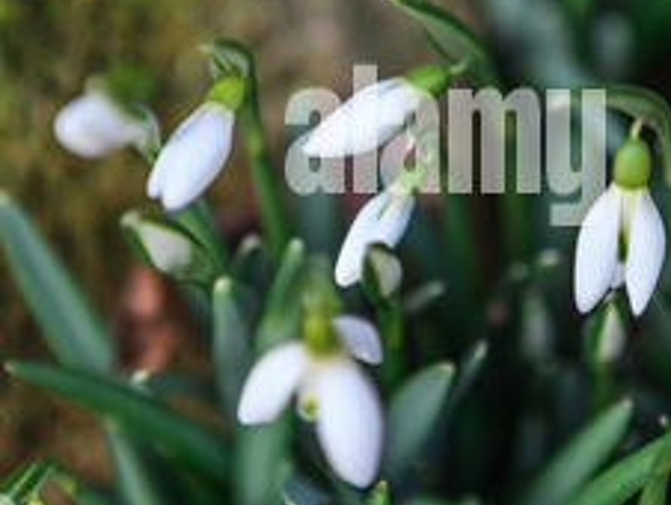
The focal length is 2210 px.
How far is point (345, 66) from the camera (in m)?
0.45
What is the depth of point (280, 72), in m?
0.44
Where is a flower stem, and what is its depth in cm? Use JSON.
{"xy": [262, 173], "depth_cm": 37.3}
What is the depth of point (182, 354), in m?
0.43
